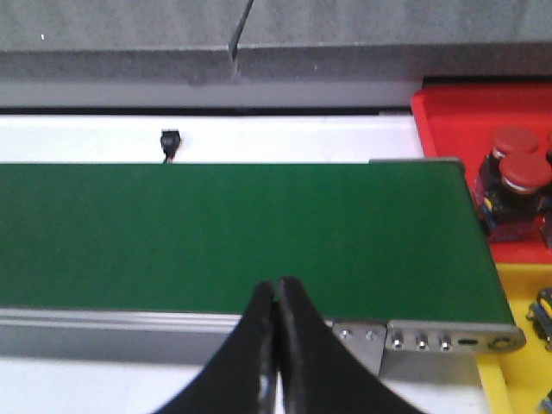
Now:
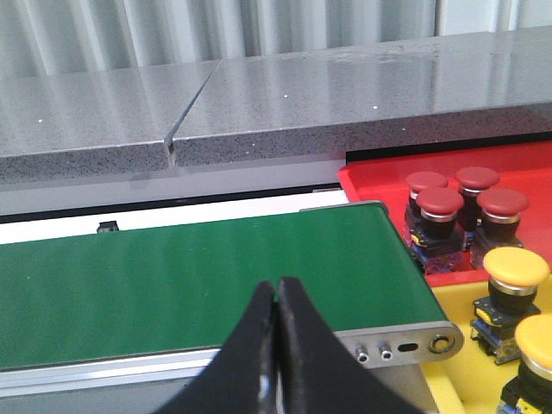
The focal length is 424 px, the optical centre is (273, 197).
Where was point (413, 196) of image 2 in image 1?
[496, 154]
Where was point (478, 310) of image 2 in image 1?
[542, 299]
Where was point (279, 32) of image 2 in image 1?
out of view
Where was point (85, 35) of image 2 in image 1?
out of view
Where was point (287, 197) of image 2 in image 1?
[352, 118]
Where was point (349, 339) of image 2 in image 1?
[412, 329]
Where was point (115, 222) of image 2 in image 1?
[177, 132]
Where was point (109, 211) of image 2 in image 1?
[170, 114]
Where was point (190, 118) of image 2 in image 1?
[255, 14]
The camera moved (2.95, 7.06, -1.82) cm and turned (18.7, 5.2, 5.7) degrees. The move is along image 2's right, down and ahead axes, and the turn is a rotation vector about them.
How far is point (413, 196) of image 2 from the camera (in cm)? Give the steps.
In image 1: (496, 154)
Lens distortion: small
Corrected for the turn = (496, 154) rotated by (-18.7, -5.2, -5.7) degrees = (453, 273)
Disparity in y = 273 − 196 = 77 px
Pixels from centre = 273 − 197 = 76 px
Depth = (focal length × move down − pixels from centre × move ahead) ÷ disparity = (424 × 7.06 − 76 × (-1.82)) ÷ 77 = (2993.44 − (-138.32)) ÷ 77 = 3131.76 ÷ 77 = 40.7 cm
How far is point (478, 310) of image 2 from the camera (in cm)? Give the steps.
In image 1: (542, 299)
Lens distortion: small
Corrected for the turn = (542, 299) rotated by (-18.7, -5.2, -5.7) degrees = (538, 423)
Disparity in y = 423 − 310 = 113 px
Pixels from centre = 423 − 197 = 226 px
Depth = (focal length × move down − pixels from centre × move ahead) ÷ disparity = (424 × 7.06 − 226 × (-1.82)) ÷ 113 = (2993.44 − (-411.32)) ÷ 113 = 3404.76 ÷ 113 = 30.1 cm
